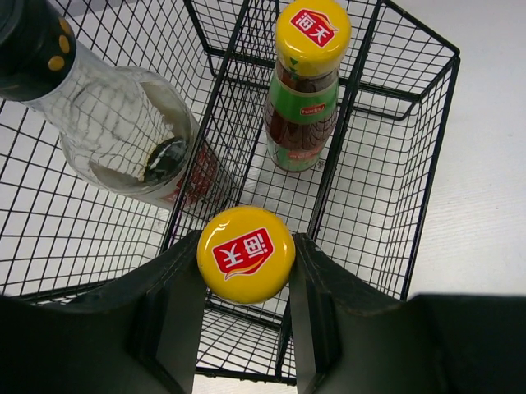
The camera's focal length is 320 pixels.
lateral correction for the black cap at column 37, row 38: Left
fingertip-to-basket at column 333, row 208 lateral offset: 8.3 cm right
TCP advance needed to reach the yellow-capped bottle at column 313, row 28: 6.1 cm
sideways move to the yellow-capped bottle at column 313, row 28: 2.8 cm right
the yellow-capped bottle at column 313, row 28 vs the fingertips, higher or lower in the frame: Higher
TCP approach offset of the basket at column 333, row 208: 13.0 cm
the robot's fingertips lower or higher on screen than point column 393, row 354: Higher
